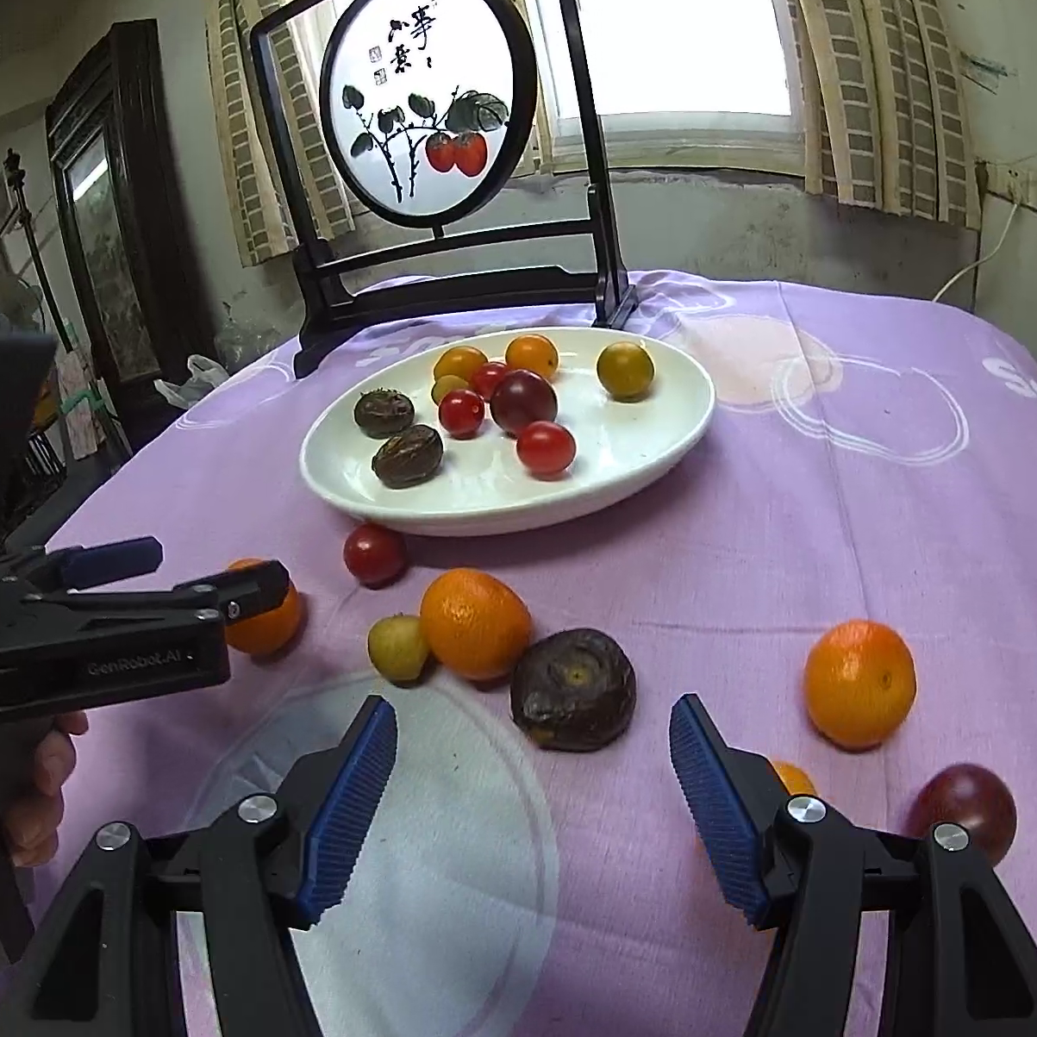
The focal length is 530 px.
How wide must the gripper open to fit around the wrinkled dark fruit @ [572, 691]? Give it in centimetres. Digits only.
=> 4.3
Does the green fruit @ [400, 652] or the wrinkled dark fruit @ [572, 691] sit farther from the camera?
=> green fruit
